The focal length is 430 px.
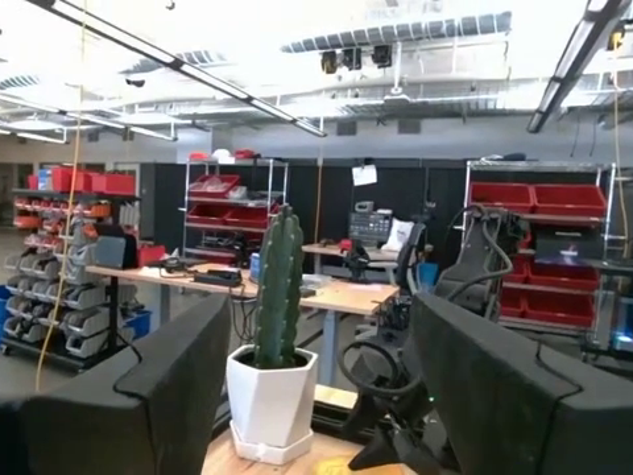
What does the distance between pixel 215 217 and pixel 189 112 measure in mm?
1352

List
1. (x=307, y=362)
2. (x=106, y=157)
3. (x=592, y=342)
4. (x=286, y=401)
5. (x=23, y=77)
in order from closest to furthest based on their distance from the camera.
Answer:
(x=286, y=401) → (x=307, y=362) → (x=592, y=342) → (x=23, y=77) → (x=106, y=157)

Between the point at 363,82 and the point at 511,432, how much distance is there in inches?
181.49

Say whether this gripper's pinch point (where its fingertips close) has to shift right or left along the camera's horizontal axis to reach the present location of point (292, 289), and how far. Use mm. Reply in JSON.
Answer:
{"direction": "left", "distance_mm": 39}

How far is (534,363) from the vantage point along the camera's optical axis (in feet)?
0.231

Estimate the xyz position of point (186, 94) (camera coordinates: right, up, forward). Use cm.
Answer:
(-151.3, 166.1, 485.6)

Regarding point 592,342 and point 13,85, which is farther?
point 13,85

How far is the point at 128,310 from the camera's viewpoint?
306.2cm

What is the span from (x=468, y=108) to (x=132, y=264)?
12.689ft

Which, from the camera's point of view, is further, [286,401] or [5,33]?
[5,33]

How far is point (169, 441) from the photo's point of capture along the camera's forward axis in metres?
0.065

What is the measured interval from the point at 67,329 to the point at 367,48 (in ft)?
11.417

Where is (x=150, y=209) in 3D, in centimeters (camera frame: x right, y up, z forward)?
(-207.3, 35.6, 519.4)

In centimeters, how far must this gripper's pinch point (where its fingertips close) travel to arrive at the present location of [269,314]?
53.2

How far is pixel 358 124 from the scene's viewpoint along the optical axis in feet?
16.781

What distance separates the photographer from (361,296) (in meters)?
2.253

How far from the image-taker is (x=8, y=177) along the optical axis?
479.8 cm

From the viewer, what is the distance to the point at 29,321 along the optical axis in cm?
280.6

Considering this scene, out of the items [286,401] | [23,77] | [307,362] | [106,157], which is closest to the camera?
[286,401]

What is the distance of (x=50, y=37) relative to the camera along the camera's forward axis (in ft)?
12.537

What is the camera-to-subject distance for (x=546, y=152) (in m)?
4.591

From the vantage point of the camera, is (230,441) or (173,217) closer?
(230,441)

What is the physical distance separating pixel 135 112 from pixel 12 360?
3410 mm

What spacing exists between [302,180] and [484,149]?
199.3 centimetres

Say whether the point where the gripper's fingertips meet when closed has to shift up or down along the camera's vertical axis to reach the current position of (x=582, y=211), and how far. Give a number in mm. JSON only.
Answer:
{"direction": "up", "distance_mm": 233}

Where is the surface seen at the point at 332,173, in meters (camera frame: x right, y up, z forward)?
(0.172, 0.715, 4.819)

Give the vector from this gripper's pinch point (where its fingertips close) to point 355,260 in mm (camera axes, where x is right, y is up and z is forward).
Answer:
(243, -130, 2695)
